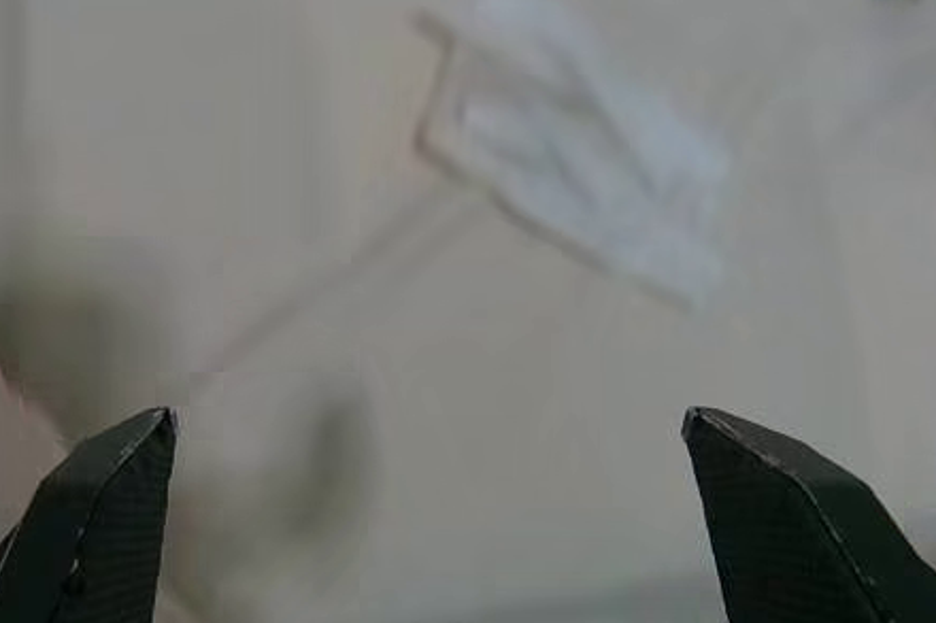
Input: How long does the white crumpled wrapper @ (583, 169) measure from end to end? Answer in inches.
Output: about 5.0 in
